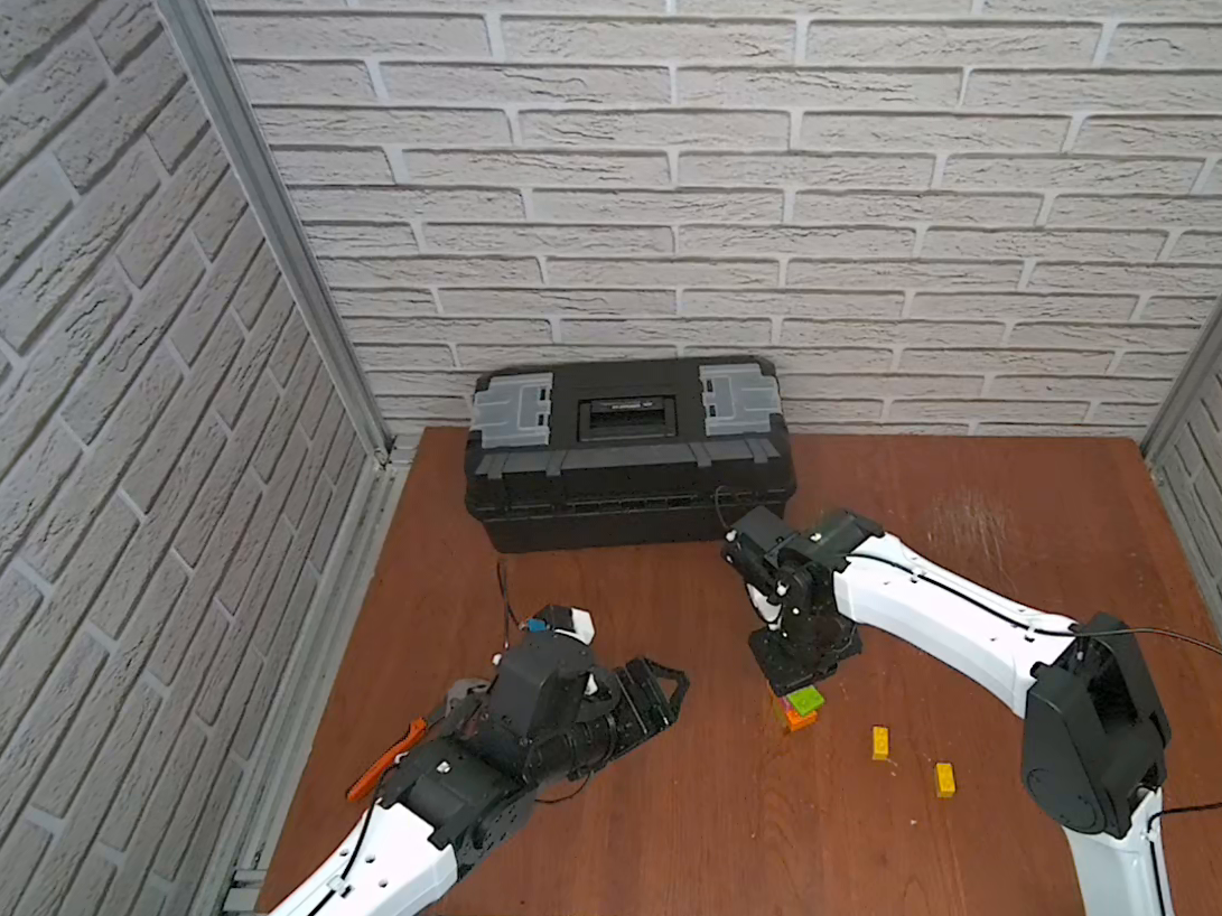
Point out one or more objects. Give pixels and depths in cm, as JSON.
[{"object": "black plastic toolbox", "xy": [690, 450], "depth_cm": 98.6}]
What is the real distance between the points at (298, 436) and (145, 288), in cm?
30.5
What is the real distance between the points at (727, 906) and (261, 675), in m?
0.61
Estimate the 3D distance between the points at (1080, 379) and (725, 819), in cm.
79.7
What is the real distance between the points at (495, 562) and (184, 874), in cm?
47.4
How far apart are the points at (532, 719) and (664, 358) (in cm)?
67.9
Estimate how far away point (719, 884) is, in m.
0.84
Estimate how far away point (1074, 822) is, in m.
0.55
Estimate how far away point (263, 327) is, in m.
0.96
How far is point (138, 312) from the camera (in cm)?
75.0
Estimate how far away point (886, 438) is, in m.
1.24
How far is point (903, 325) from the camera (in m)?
1.11
